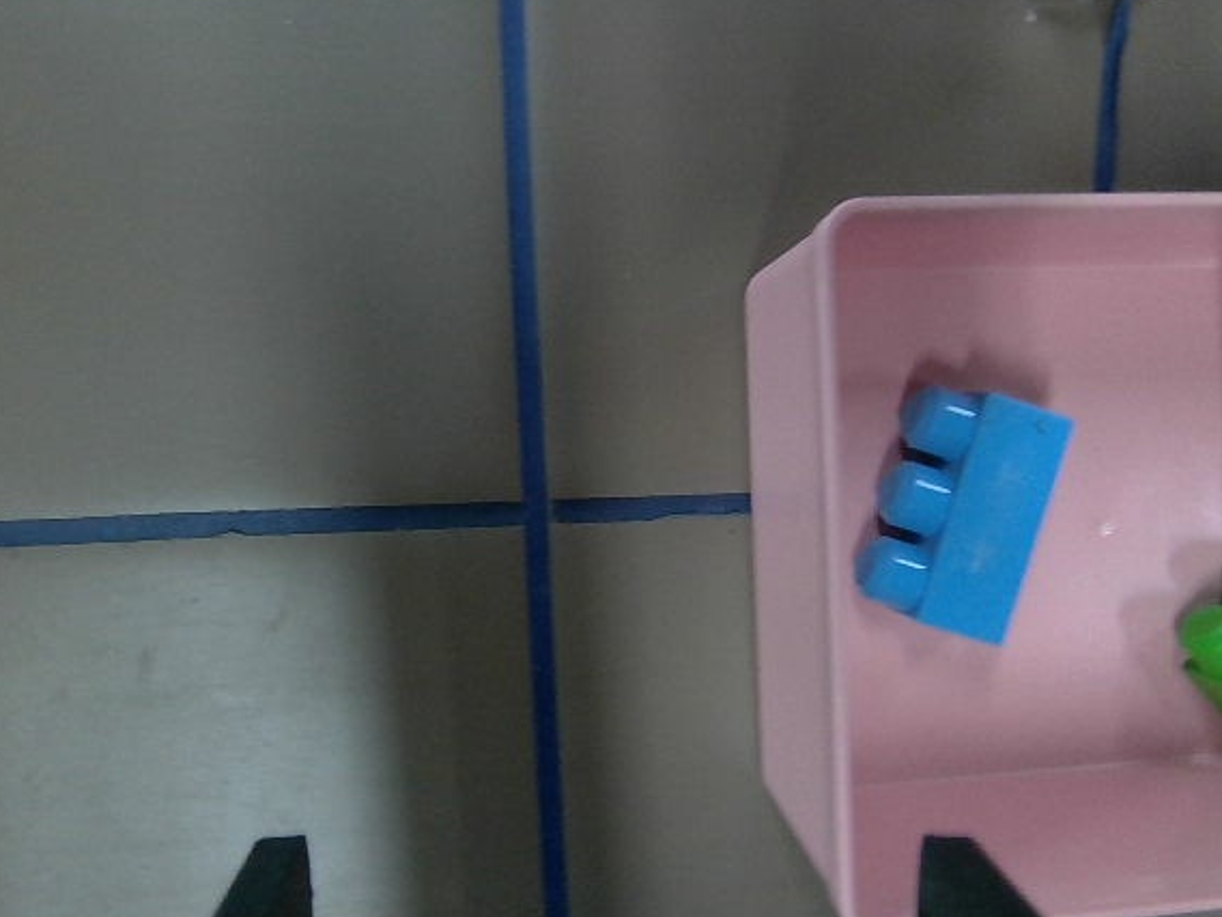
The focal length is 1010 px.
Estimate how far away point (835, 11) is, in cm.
39.6
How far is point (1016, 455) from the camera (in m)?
0.40
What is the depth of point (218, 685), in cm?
41.8
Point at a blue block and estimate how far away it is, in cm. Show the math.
Pixel: (971, 500)
Edge pixels: (923, 620), (996, 394)
Apparent size = sqrt((996 - 923)^2 + (620 - 394)^2) = 237 px
True size ≈ 9.5 cm
Depth = focal length * true size / apparent size = 1010 * 9.5 / 237 = 40.5 cm
